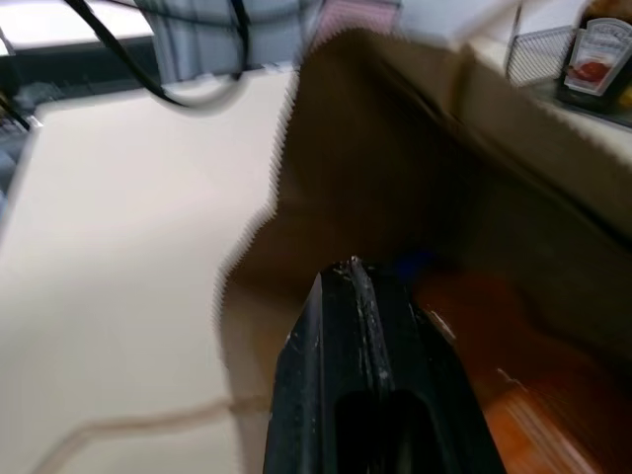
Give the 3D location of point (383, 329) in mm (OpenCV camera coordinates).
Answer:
(13, 16, 66)

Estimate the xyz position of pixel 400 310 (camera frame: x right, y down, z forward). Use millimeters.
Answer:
(16, 14, 70)

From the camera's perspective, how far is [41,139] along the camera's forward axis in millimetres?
465

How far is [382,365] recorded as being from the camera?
0.060 meters

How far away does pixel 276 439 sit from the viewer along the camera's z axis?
0.189 ft

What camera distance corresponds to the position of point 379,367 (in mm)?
60

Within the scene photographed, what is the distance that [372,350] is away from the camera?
0.063 metres

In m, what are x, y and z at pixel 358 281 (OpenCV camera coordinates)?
(0.010, 0.009, 0.078)

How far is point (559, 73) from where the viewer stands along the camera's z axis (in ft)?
1.519

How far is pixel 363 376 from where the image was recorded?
0.194 ft

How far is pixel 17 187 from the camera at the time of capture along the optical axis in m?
0.375

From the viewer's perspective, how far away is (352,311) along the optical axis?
0.070 m
